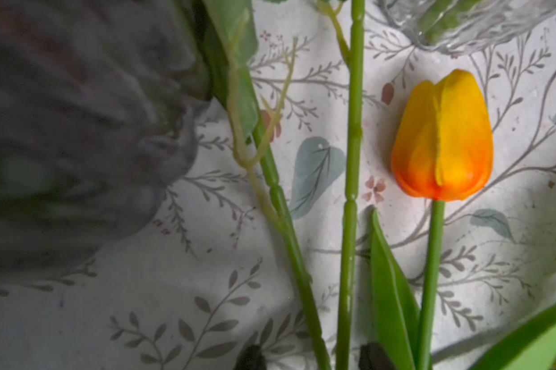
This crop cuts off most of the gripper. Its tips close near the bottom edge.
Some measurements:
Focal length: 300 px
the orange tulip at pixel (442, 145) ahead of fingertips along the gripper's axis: 3.1 centimetres.
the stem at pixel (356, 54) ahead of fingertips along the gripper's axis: 5.8 centimetres.
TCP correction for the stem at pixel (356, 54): Right 1.7 centimetres / up 7.9 centimetres.
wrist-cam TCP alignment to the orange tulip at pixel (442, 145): Right 4.3 centimetres / up 5.5 centimetres.
